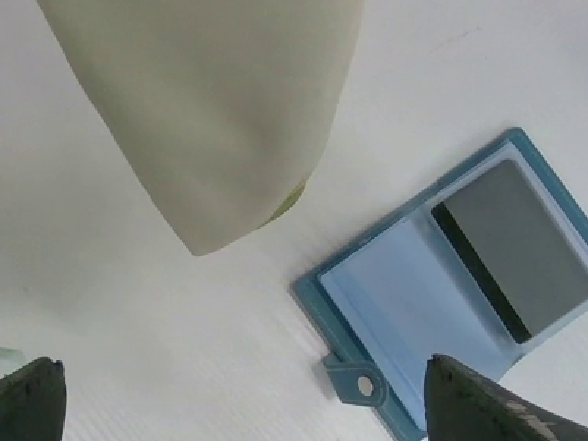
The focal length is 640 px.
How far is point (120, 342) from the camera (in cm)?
31.8
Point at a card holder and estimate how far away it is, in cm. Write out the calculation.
Position in the image: (396, 309)
Edge pixels: (394, 211), (507, 370)
Apparent size = √((507 − 394)² + (370 − 211)²) = 195 px
Physical size ≈ 10.2 cm
Depth = focal length × physical size / apparent size = 640 × 10.2 / 195 = 33.5 cm
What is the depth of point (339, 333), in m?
0.324
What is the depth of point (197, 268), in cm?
32.6
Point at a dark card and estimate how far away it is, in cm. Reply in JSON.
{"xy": [518, 249], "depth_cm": 33.3}
